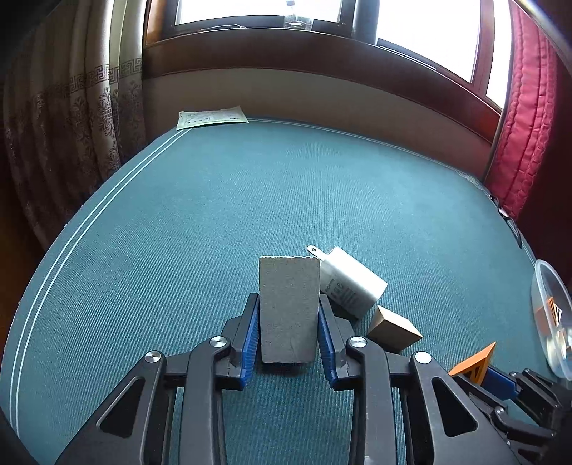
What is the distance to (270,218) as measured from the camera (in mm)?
199

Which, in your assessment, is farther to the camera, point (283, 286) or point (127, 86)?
point (127, 86)

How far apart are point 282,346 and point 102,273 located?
0.503 feet

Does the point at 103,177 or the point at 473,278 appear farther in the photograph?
the point at 103,177

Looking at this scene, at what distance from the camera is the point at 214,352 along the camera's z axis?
7.1cm

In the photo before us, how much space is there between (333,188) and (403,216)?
0.090 metres

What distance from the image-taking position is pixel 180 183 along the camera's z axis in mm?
223

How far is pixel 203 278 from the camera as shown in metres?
0.147

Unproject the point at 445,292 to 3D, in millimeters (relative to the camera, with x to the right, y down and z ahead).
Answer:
(147, 46, 160)

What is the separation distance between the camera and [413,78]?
359 millimetres

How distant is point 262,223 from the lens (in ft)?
0.633

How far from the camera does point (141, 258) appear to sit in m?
0.149

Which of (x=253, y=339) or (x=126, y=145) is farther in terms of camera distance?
(x=126, y=145)

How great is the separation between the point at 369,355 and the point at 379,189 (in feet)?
0.805

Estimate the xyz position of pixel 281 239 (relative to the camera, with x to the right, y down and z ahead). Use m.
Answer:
(-0.004, -0.002, 0.182)

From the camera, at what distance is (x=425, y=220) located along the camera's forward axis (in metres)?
0.234

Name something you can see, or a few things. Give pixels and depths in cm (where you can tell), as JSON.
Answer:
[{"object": "red cushion", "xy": [526, 118]}, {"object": "clear plastic container", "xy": [552, 315]}, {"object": "grey wedge block", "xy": [289, 307], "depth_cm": 10.3}, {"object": "tan wedge block", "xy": [393, 330], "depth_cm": 11.4}, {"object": "paper sheet", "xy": [211, 116], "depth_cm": 38.5}, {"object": "white charger plug", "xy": [352, 282], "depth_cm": 12.5}]

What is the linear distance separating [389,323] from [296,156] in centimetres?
25.6
